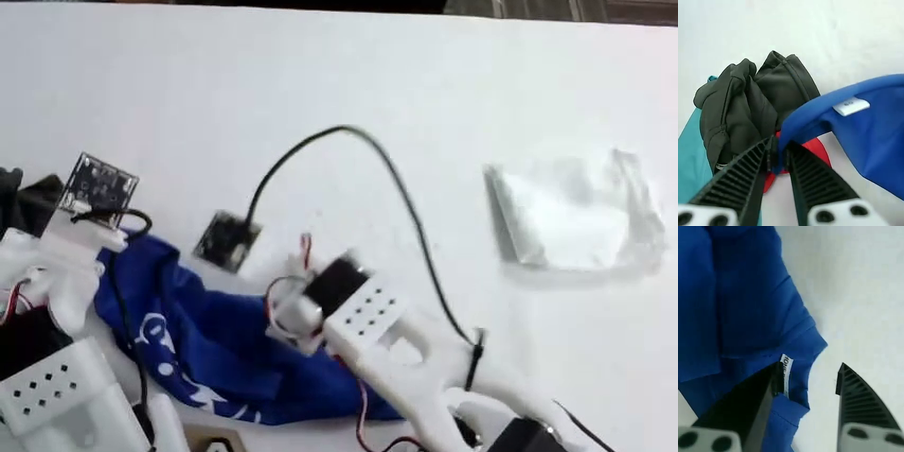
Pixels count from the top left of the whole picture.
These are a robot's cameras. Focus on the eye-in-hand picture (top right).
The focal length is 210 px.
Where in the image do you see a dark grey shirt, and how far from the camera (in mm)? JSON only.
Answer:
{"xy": [753, 99], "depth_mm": 246}

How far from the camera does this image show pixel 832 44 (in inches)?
9.86

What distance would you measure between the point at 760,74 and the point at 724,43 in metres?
0.122

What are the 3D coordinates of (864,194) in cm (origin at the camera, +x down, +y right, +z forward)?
(8.3, 7.5, 21.8)

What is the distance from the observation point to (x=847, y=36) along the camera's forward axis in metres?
0.241

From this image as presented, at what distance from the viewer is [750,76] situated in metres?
0.267

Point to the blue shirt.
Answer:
[884, 127]

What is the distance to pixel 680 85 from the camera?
1.398ft

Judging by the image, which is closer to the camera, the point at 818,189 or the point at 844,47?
the point at 818,189

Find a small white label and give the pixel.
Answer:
(851, 106)

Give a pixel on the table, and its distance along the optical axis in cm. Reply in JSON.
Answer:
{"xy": [781, 28], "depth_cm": 29.5}

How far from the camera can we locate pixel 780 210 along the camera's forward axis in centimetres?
27.2

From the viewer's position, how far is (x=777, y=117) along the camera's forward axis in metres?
0.241

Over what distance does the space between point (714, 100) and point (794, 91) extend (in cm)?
9.3

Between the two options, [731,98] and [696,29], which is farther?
[696,29]

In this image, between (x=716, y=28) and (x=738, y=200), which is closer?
(x=738, y=200)

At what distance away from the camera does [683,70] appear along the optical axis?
0.424m

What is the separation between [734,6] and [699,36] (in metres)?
0.099

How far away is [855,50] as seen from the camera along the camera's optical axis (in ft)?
0.769

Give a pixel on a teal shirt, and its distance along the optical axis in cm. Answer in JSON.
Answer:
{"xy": [678, 160], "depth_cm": 33.4}

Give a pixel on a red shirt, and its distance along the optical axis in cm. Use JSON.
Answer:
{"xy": [821, 152], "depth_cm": 23.3}

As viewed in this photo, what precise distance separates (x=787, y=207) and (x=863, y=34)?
0.222 m

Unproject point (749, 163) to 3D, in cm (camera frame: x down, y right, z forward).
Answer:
(2.6, -2.1, 10.8)
